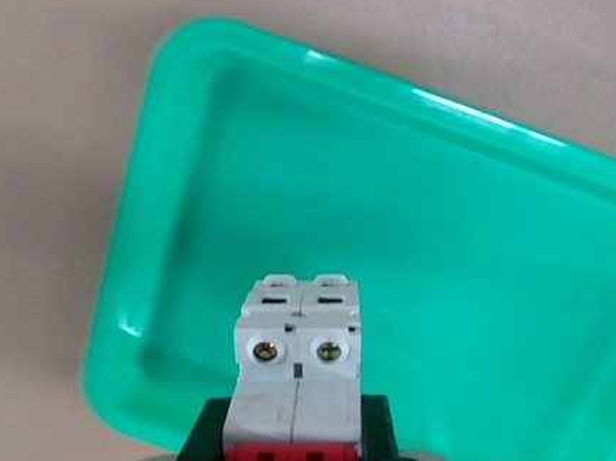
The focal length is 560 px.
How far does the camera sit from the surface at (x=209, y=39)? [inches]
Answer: Roughly 10.8 inches.
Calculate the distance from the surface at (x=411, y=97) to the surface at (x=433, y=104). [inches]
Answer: Roughly 0.4 inches.
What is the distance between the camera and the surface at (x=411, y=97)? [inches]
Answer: Roughly 10.5 inches.
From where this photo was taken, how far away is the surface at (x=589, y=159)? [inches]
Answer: Roughly 10.5 inches.
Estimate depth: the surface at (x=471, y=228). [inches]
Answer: Roughly 12.4 inches.
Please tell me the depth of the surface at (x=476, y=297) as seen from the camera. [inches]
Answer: Roughly 12.9 inches.
